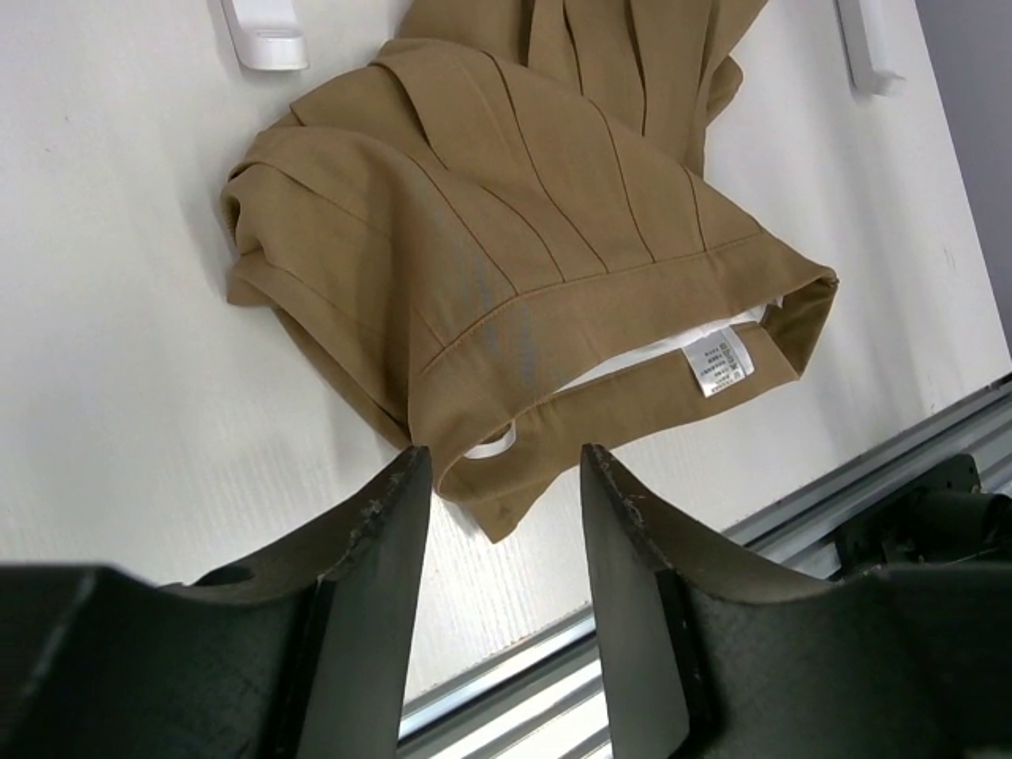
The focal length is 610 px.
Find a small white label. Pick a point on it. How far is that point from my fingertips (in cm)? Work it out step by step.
Where the fingertips would meet: pixel (497, 452), depth ≈ 14.9 cm
Small white label: pixel (718, 356), depth ≈ 34.0 cm
Forward = object depth − fingertip depth = 34.0 − 14.9 = 19.1 cm
Right of the fingertips ≈ 12.1 cm
Down from the fingertips ≈ -3.1 cm
Total distance = √(forward² + right² + down²) = √(19.1² + 12.1² + (-3.1)²) = 22.8 cm
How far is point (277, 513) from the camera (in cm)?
29.1
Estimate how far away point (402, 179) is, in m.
0.272
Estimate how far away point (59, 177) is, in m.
0.260
